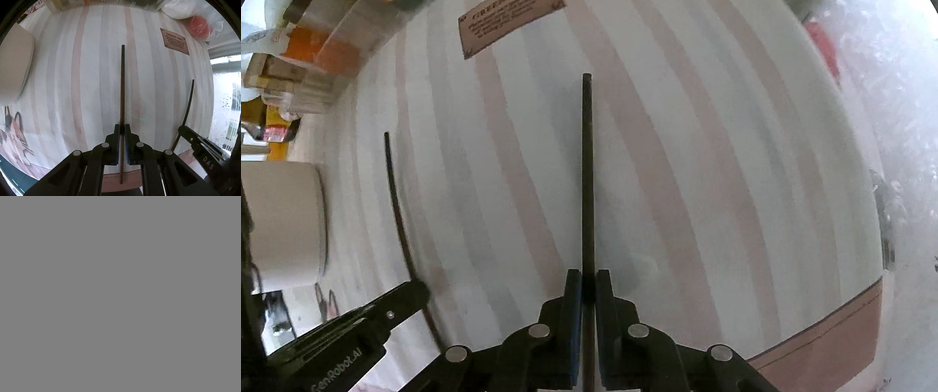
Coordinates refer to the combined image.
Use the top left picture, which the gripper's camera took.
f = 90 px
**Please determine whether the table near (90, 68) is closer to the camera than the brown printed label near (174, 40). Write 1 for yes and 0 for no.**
1

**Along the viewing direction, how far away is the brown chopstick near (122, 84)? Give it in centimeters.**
11.7 cm

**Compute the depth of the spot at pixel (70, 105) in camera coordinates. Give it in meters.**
0.106 m

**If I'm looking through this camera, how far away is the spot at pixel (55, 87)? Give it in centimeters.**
9.9 cm

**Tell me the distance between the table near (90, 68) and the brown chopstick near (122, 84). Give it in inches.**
1.9 in

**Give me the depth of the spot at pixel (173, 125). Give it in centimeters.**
13.7 cm

